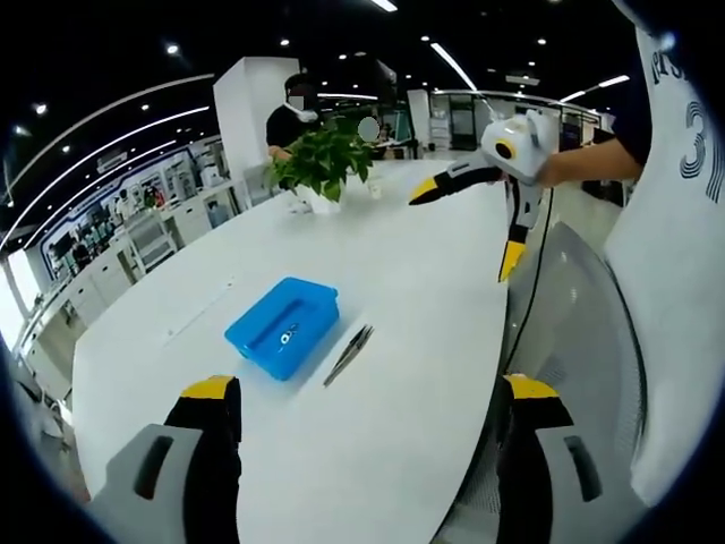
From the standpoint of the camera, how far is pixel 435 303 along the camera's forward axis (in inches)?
15.88

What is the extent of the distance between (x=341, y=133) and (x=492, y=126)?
62.7 cm

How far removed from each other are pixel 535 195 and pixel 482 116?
6768 millimetres

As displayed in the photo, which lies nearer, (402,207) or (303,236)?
(303,236)

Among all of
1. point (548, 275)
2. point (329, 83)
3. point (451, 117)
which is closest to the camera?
point (548, 275)

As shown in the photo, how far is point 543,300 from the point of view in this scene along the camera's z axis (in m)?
0.305

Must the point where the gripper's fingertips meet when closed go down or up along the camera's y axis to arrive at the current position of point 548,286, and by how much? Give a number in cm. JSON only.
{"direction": "up", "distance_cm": 3.7}

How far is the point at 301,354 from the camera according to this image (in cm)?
33.1

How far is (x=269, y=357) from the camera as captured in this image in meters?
0.342

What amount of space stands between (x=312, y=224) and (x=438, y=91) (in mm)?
6561

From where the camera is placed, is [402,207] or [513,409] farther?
[402,207]

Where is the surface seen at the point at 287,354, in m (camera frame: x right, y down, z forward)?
(-0.108, 0.111, 0.300)

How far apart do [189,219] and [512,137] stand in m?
2.881

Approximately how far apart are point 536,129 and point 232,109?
12.377 ft

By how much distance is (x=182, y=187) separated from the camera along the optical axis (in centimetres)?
239.5

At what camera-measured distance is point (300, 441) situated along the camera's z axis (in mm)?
228

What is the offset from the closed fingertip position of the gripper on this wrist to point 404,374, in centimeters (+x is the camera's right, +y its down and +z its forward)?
(4.8, 7.8, 18.2)

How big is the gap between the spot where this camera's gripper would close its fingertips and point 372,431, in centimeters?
17.5

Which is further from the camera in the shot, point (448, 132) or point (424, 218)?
point (448, 132)

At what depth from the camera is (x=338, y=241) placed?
0.647 m

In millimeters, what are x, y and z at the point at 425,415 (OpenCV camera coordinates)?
(71, 170, 243)

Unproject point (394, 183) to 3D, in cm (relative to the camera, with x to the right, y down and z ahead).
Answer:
(14.3, -45.1, 113.5)

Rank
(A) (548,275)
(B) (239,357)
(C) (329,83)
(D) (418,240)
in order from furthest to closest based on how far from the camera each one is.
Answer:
(C) (329,83) → (D) (418,240) → (B) (239,357) → (A) (548,275)

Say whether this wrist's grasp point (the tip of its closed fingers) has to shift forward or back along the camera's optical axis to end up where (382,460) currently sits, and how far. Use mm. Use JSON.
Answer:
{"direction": "forward", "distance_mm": 87}

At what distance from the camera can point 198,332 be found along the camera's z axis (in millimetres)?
401

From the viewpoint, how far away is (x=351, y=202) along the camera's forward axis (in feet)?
3.070

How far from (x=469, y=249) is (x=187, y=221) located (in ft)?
9.037
